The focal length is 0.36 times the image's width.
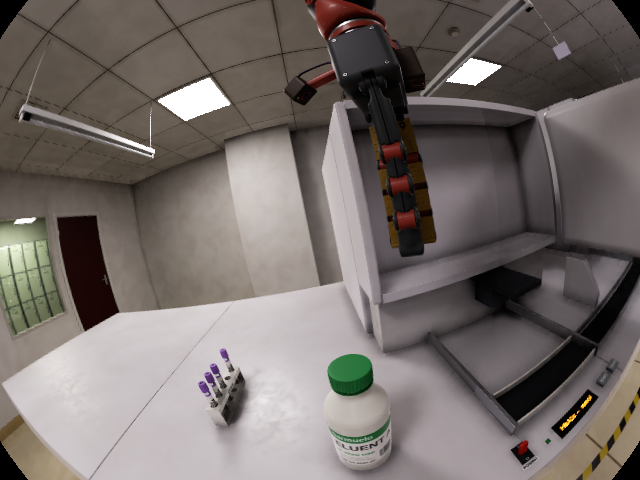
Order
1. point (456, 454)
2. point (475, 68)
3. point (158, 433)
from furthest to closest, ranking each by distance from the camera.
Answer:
point (475, 68) → point (158, 433) → point (456, 454)

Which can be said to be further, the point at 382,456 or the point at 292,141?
the point at 292,141

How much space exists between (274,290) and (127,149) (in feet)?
8.291

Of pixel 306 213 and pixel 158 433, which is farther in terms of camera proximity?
pixel 306 213

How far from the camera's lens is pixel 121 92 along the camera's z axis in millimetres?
1059

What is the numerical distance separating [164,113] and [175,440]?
253.9cm

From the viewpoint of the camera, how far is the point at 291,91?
0.666 feet

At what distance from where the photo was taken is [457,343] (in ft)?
1.426

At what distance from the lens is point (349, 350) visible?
0.537m

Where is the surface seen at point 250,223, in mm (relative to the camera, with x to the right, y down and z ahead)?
(-952, -226, 3016)

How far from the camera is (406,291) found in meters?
0.419

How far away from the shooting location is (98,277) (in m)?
2.167

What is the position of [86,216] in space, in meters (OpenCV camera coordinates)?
(-3.408, -0.343, 2.056)

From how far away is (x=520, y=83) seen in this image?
1704 mm

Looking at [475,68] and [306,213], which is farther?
[306,213]

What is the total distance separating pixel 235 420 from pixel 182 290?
3884 millimetres

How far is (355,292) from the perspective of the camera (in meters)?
0.675

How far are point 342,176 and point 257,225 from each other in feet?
8.840

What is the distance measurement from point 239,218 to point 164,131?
1.554 m

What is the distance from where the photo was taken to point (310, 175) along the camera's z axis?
3.312 meters

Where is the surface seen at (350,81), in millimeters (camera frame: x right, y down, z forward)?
(23, -122, 145)

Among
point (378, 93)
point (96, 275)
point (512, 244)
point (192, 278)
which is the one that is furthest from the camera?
point (192, 278)

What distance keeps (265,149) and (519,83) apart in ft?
12.446
